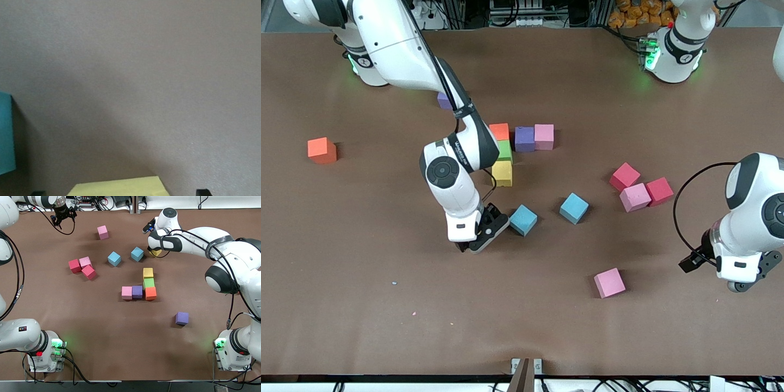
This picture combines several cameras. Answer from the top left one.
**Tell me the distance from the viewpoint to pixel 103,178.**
Somewhere near 0.194 m.

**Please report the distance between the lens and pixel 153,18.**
The depth is 0.206 m.

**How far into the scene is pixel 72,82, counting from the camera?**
It's 0.202 m away.

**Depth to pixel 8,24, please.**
Somewhere near 0.207 m.

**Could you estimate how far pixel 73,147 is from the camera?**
Pixel 73,147 sits about 0.197 m away.

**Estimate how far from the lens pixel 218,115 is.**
It's roughly 0.198 m from the lens.

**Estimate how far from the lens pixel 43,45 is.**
0.205 m or so.

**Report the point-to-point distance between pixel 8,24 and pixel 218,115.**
0.184 m or so.

